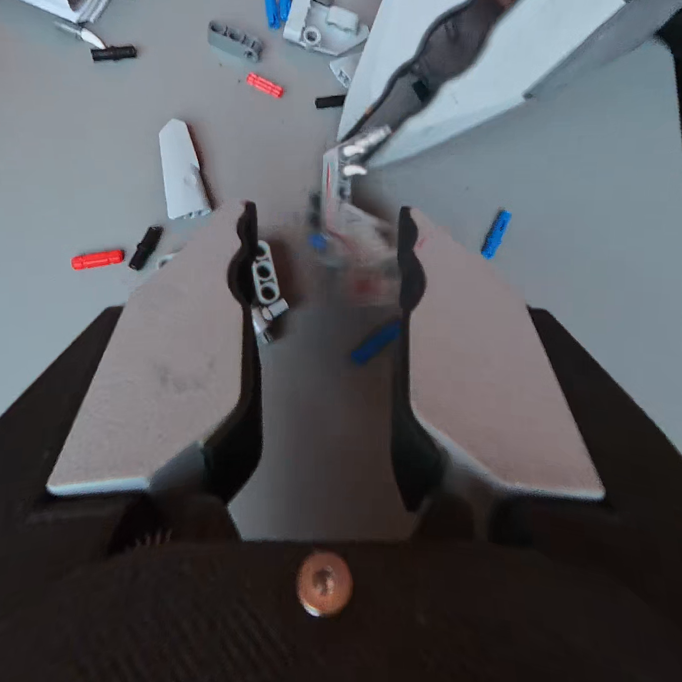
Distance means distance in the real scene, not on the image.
What's the as-the-crow-flies distance from point (82,391) to point (623,451)? Reply in plain English.
Answer:
Estimated: 82 mm.
In this picture, how far from the camera is point (623,451)? Reply in plain English.
Answer:
I'd say 72 mm.
Say how much deeper point (559,152) sits than point (235,25). Reply in plain English.
Answer:
Just about 42 mm.
What depth does the camera see point (179,168) at? Reply in plain English.
Answer:
Point (179,168) sits about 164 mm away.
How far back from the lens is point (554,247)? Reply in plain English.
Answer:
That's 216 mm.
Tell me if point (149,28) is farther away than point (82,391). True or false?
Answer:
True.
